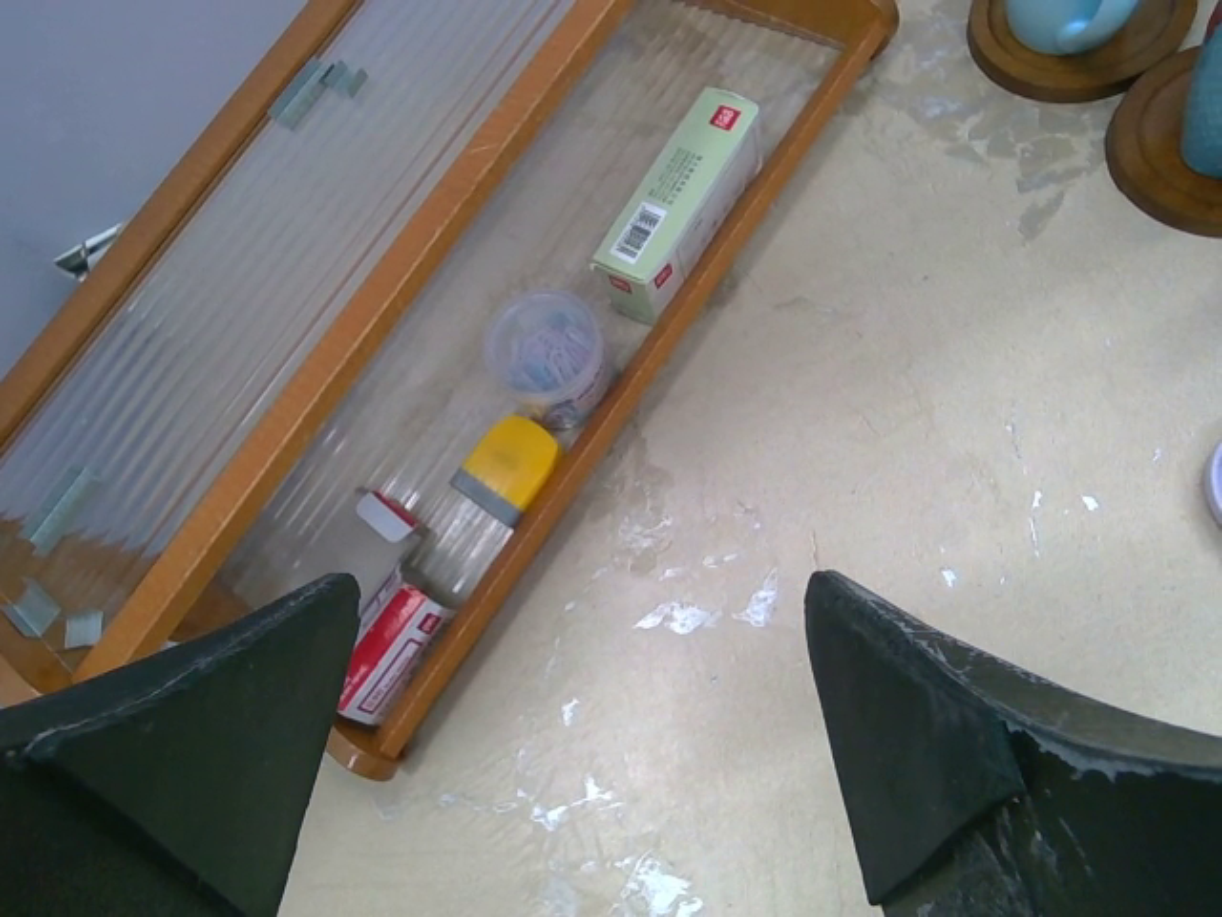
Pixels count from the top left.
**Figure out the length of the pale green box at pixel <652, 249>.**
Roughly 12.4 cm

